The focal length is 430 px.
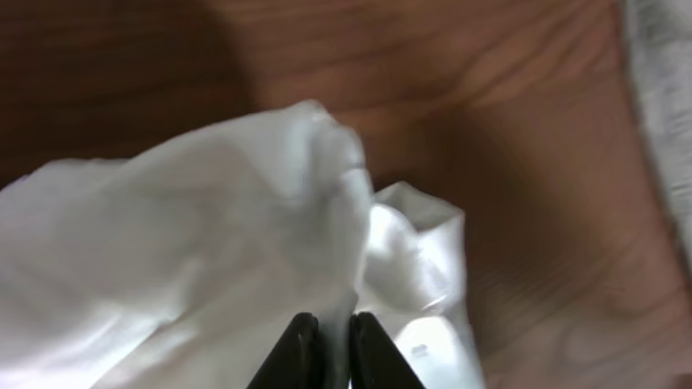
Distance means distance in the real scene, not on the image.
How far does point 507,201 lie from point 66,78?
27.2cm

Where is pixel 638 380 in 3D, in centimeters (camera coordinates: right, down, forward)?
(25.1, 16.0, 37.4)

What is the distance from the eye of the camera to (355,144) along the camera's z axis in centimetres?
24.5

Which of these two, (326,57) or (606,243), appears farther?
(606,243)

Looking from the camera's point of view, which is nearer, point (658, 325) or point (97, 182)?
point (97, 182)

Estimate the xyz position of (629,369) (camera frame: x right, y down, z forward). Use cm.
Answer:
(24.0, 14.8, 36.8)

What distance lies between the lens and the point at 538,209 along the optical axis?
1.053ft

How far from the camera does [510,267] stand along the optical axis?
11.97 inches

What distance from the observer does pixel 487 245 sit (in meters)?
0.294

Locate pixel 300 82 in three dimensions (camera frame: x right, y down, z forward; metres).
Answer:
(-0.025, -0.061, 0.233)

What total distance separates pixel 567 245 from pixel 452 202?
0.121 metres

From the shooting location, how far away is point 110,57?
0.616 feet

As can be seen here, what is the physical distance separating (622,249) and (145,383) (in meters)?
0.377

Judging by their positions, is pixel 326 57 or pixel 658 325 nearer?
pixel 326 57

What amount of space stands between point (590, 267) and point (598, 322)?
4.5cm

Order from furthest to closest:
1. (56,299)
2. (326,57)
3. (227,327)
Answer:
(326,57)
(227,327)
(56,299)

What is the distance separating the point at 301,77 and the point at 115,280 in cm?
13.7

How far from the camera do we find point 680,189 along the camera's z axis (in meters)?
0.398

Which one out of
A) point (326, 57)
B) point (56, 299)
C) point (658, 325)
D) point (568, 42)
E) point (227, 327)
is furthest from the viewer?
point (658, 325)

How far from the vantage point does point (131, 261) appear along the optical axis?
6.51 inches

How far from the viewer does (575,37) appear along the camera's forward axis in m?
0.354

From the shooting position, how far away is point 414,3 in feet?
0.899

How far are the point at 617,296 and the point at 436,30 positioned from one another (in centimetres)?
26.9
